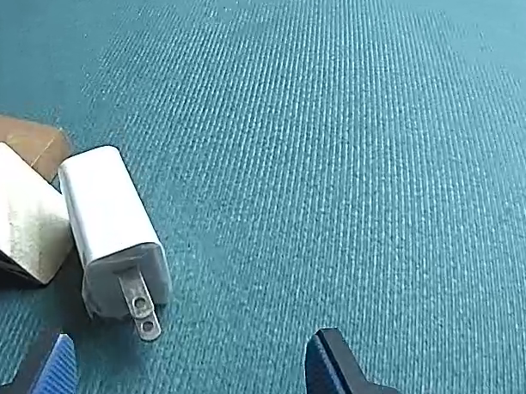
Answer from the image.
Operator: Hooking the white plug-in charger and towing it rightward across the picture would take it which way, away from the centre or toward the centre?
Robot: toward the centre
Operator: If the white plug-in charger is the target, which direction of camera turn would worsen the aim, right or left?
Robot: right
